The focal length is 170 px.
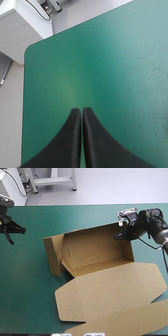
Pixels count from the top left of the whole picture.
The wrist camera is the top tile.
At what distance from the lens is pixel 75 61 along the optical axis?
1.753ft

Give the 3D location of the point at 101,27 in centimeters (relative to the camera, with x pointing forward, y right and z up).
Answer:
(54.6, 5.7, 18.2)

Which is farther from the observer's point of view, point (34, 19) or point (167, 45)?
point (34, 19)

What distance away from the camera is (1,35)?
4.418 ft

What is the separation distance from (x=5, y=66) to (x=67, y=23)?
2.850 ft

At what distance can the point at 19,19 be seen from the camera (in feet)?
4.072

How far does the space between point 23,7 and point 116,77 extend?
113.6 centimetres

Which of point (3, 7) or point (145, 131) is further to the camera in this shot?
point (3, 7)

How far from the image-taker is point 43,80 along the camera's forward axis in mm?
554

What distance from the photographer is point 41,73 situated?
1.871 feet

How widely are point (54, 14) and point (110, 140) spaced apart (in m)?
1.938

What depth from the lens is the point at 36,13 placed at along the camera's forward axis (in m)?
1.513

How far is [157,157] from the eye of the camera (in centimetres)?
36.0

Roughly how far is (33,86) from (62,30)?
126.5 cm

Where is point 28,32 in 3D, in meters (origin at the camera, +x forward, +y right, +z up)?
(1.384, -0.451, 0.418)

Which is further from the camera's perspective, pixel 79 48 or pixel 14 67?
pixel 14 67

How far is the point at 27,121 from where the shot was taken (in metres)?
0.517
